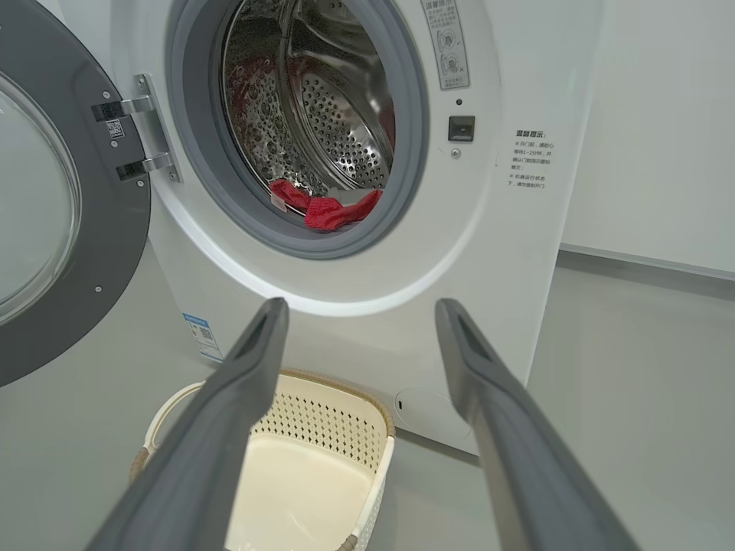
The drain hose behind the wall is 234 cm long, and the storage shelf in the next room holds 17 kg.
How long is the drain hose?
234 cm
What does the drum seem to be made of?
It seems to be made of shiny, perforated metal.
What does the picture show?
A gripper points toward an open front-loading washing machine with red cloth in its drum and a cream basket on the floor below.
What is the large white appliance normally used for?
It is normally used for washing clothes and other fabrics.
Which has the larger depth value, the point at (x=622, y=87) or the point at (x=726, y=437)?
The point at (x=622, y=87)
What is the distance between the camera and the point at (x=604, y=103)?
73.9cm
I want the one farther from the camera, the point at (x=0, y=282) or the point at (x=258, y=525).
The point at (x=258, y=525)
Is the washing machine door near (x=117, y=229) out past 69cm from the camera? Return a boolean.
False
